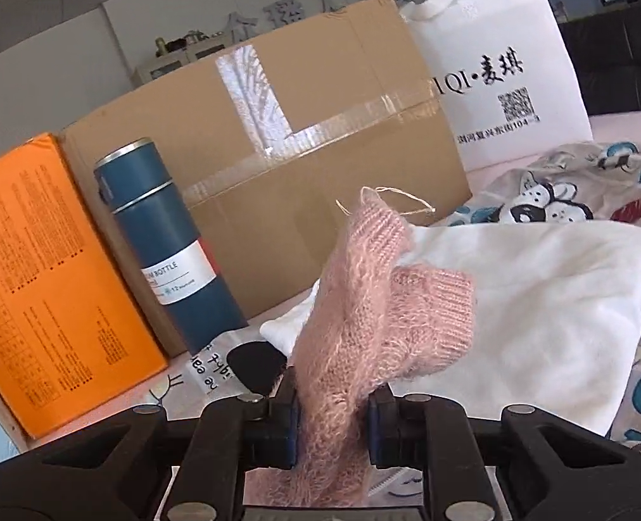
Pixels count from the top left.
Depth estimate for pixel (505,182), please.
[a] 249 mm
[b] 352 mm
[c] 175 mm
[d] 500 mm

d

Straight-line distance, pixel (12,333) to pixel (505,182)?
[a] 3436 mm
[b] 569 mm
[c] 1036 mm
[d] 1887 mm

b

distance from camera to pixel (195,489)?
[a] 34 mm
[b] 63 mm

b

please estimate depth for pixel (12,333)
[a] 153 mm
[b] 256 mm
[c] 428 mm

c

